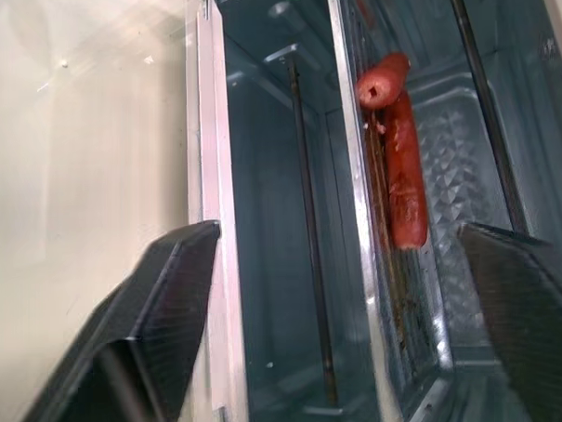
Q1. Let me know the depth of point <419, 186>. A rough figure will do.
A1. Its depth is about 18cm.

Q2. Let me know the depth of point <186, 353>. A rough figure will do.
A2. It's roughly 7cm from the lens.

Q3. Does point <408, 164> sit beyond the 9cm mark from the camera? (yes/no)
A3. yes

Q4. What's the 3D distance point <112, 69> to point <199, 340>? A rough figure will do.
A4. I get 19cm.

